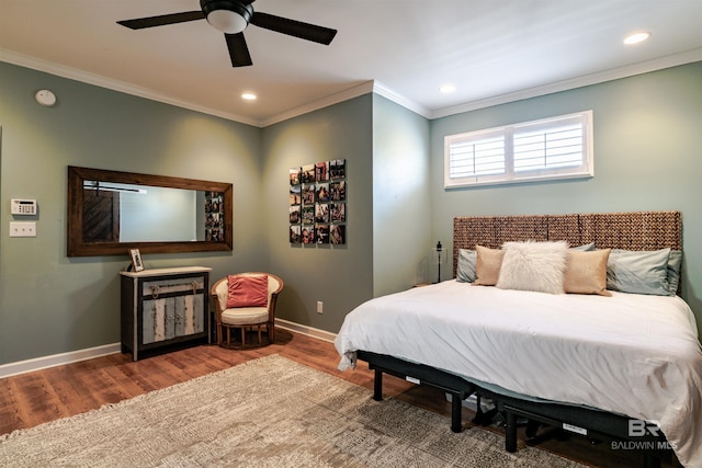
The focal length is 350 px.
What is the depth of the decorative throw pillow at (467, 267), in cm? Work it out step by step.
Edge pixels: (467, 249), (465, 282)
True size ~ 35.2 cm
Size in the image = sqrt((467 - 465)**2 + (282 - 249)**2) = 33 px
Distance from the camera = focal length * true size / size in the image = 350 * 35.2 / 33 = 373.3 cm
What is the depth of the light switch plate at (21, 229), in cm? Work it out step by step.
Edge pixels: (9, 229), (36, 229)
True size ~ 23.8 cm
Size in the image = 36 - 9 = 27 px
Distance from the camera = focal length * true size / size in the image = 350 * 23.8 / 27 = 308.5 cm
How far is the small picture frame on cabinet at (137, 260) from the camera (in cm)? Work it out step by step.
Edge pixels: (134, 248), (139, 271)
True size ~ 24.3 cm
Size in the image = sqrt((139 - 134)**2 + (271 - 248)**2) = 24 px
Distance from the camera = focal length * true size / size in the image = 350 * 24.3 / 24 = 354.4 cm
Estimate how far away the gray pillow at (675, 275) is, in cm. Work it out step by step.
Edge pixels: (676, 249), (671, 295)
True size ~ 39.1 cm
Size in the image = sqrt((676 - 671)**2 + (295 - 249)**2) = 46 px
Distance from the camera = focal length * true size / size in the image = 350 * 39.1 / 46 = 297.5 cm
